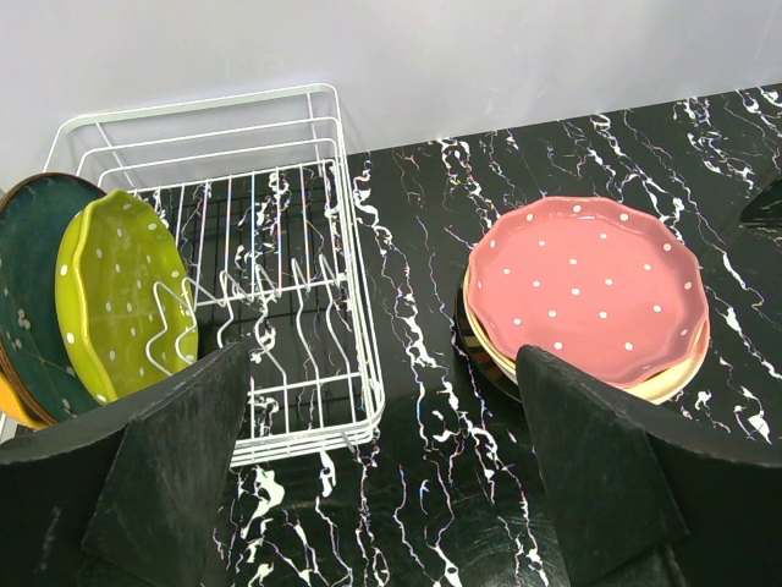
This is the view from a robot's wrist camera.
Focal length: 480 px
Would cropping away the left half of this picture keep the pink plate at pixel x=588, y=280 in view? Yes
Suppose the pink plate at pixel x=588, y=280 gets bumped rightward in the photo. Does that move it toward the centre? No
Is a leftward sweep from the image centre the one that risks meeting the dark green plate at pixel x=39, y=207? Yes
